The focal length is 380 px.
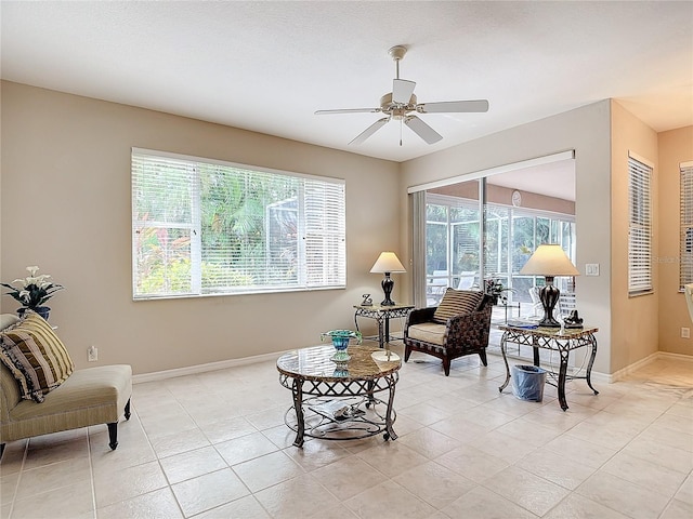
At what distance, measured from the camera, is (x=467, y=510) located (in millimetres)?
1877

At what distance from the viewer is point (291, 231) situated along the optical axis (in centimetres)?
509

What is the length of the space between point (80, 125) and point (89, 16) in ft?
4.99

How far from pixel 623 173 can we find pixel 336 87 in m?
3.09

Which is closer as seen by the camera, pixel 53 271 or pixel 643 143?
pixel 53 271

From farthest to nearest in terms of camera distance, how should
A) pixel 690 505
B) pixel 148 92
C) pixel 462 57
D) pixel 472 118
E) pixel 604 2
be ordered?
pixel 472 118, pixel 148 92, pixel 462 57, pixel 604 2, pixel 690 505

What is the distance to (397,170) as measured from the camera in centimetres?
625

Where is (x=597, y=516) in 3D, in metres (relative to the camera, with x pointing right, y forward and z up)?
(1.21, 1.84, -1.24)

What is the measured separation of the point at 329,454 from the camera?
244 cm

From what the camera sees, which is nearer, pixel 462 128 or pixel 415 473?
pixel 415 473

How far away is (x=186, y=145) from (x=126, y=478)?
3.32 meters

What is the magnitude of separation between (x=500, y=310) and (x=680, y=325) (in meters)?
2.09

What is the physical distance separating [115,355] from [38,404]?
1541 millimetres

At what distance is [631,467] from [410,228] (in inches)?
167

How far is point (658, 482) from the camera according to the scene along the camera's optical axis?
2.12 meters

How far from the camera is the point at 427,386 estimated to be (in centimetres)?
374

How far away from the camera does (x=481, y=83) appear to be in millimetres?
3500

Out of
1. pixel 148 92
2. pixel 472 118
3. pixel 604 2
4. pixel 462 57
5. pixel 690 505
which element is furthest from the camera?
pixel 472 118

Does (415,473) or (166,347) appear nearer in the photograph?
(415,473)

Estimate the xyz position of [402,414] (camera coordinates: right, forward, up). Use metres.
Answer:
(0.45, 3.06, -1.24)

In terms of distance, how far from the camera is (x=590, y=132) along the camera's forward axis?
12.9 ft

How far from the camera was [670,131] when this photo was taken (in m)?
4.72

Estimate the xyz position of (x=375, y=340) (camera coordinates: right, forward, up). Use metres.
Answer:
(0.43, 5.77, -1.22)
